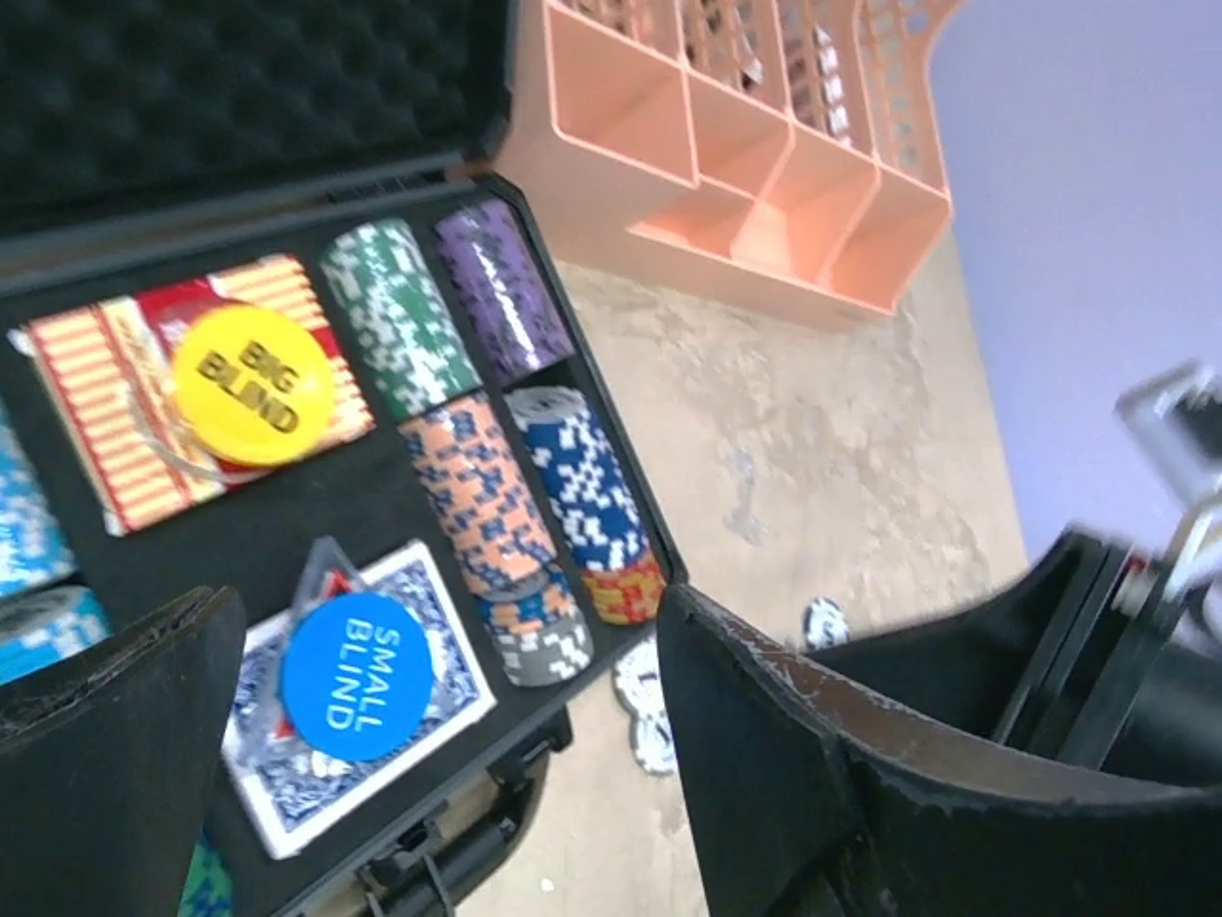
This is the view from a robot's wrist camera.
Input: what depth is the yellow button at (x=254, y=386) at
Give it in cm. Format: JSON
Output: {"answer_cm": 24.6}
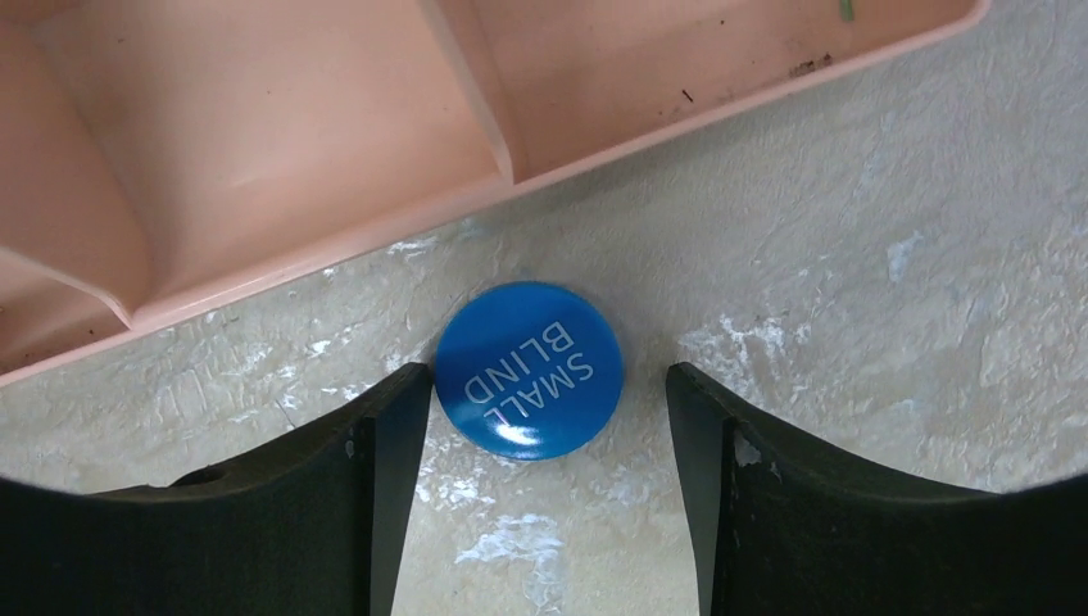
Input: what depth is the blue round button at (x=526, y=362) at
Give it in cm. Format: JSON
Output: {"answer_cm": 14.6}
